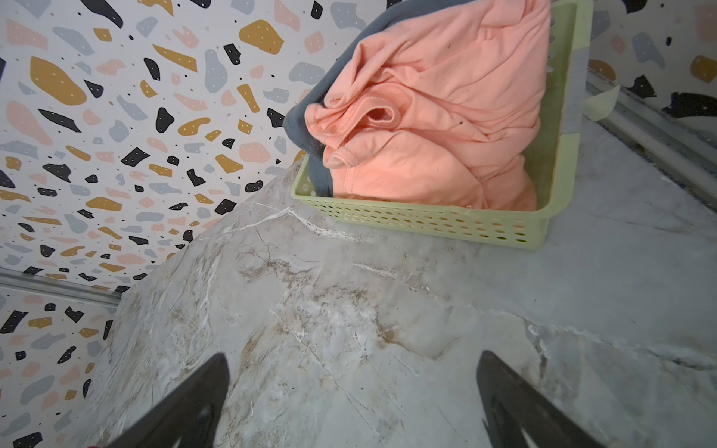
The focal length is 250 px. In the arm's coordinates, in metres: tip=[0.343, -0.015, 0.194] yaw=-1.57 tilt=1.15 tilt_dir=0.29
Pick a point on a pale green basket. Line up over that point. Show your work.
Pale green basket: at (519, 229)
Spot straight below the gripper: (460, 385)
Gap right in the image: about 0.080 m
Gap up in the image: about 0.093 m
Image right, in the arm's axes = (cos(yaw), sin(yaw)) = (cos(-1.57), sin(-1.57)) = (0.001, -1.000)
Image up, in the arm's axes = (-sin(yaw), cos(yaw)) = (1.000, 0.001)
Move = gap right * image right + gap up * image up = 0.080 * (0.001, -1.000) + 0.093 * (1.000, 0.001) = (0.093, -0.080) m
New position = tip + move = (0.343, -0.015) + (0.093, -0.080) = (0.436, -0.095) m
Distance to move = sqrt(0.093^2 + (-0.080)^2) = 0.123 m
Lined up already (within 0.02 m)? 0.123 >= 0.02, so no
